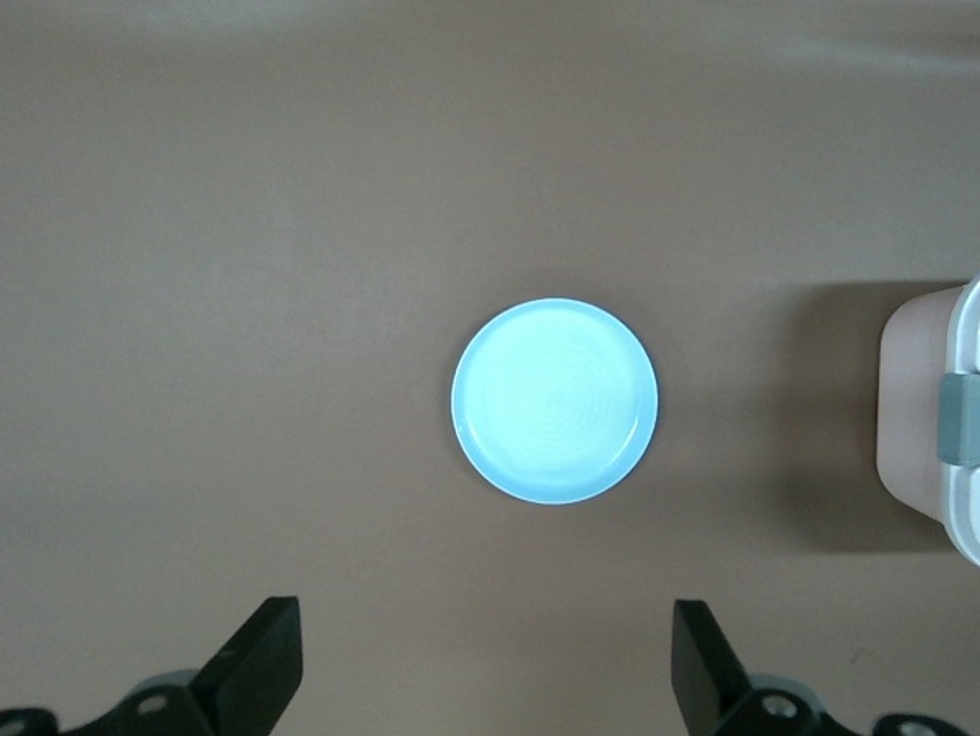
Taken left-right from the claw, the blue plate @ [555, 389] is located 3.7 centimetres to the right.
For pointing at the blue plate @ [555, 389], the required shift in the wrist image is up.
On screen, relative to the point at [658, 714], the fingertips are higher.
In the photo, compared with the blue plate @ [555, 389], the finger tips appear lower.
